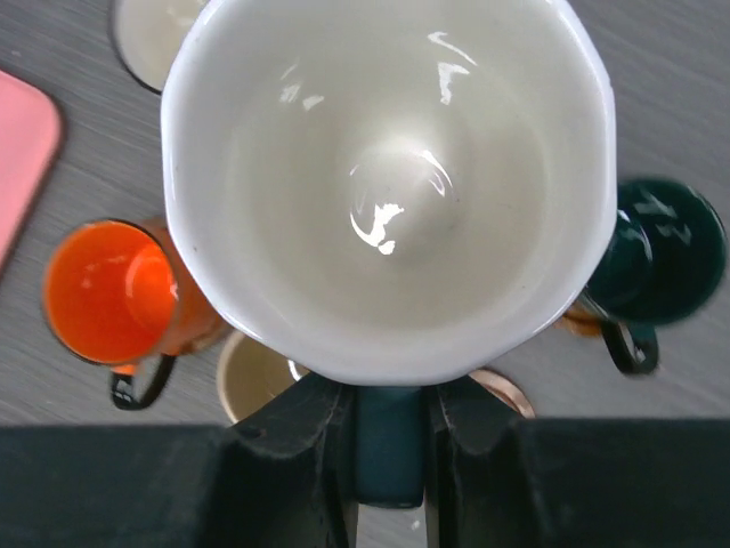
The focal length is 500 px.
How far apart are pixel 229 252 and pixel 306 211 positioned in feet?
0.086

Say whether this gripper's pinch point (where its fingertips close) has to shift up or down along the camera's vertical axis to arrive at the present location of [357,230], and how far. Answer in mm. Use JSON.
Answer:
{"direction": "up", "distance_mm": 31}

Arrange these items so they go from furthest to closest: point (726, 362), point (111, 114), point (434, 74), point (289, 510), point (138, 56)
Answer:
1. point (111, 114)
2. point (726, 362)
3. point (138, 56)
4. point (434, 74)
5. point (289, 510)

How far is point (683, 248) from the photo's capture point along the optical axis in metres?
0.303

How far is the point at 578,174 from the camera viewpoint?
92 mm

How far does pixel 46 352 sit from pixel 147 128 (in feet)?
0.647

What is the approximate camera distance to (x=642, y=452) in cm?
3.1

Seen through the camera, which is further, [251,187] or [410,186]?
[410,186]

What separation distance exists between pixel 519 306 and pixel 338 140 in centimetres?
6.0

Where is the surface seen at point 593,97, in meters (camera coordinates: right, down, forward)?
(0.042, -0.032, 0.087)

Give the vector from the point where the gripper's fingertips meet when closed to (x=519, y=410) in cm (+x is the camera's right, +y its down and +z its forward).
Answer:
(10.8, 8.3, 21.3)

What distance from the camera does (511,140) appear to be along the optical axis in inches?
4.22

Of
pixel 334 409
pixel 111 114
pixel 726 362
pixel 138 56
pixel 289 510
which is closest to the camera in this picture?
pixel 289 510

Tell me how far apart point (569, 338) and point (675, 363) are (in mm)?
83

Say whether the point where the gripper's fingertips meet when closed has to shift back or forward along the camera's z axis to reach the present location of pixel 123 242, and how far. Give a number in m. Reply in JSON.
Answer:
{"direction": "forward", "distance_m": 0.179}

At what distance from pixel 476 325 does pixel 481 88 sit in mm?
52

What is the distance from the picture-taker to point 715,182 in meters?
0.353

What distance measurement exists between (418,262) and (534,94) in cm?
4.8

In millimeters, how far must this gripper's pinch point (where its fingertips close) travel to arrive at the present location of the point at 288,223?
53

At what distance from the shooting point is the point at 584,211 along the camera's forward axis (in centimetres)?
9.0

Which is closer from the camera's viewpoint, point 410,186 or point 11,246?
point 410,186

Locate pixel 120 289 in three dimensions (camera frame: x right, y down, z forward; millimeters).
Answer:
(-173, 11, 362)

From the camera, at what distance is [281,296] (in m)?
0.105

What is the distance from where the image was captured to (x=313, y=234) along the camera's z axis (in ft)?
0.396

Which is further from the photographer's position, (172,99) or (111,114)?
(111,114)

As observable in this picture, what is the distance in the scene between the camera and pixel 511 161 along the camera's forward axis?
10.9cm

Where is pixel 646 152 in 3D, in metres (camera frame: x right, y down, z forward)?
(0.214, -0.093, 0.359)
